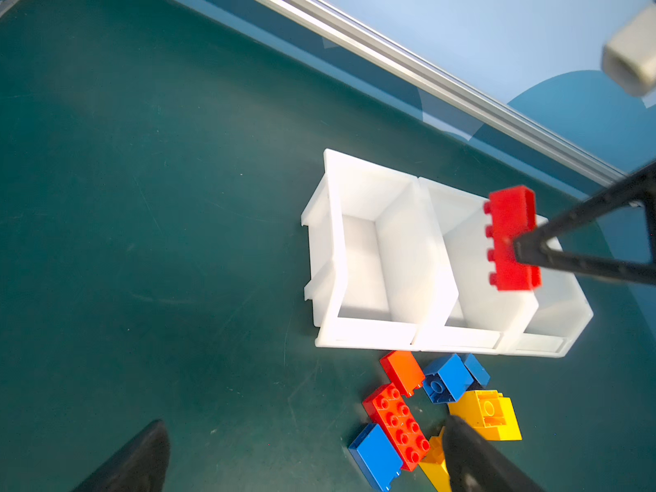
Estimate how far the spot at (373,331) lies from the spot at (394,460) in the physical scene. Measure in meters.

0.103 meters

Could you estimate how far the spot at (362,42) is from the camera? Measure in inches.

18.6 inches

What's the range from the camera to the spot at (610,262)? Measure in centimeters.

17.1 centimeters

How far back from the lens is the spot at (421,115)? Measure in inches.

22.4 inches

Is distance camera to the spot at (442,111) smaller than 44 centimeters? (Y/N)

N

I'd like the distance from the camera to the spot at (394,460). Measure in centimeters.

23.4 centimeters

